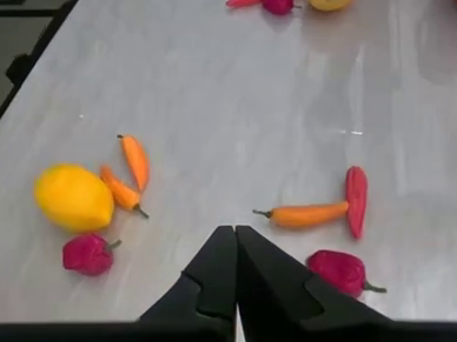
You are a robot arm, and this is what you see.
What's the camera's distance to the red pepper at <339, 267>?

Approx. 23.8 cm

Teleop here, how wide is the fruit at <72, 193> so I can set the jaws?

Approx. 6.0 cm

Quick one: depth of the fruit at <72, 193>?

Approx. 27.4 cm

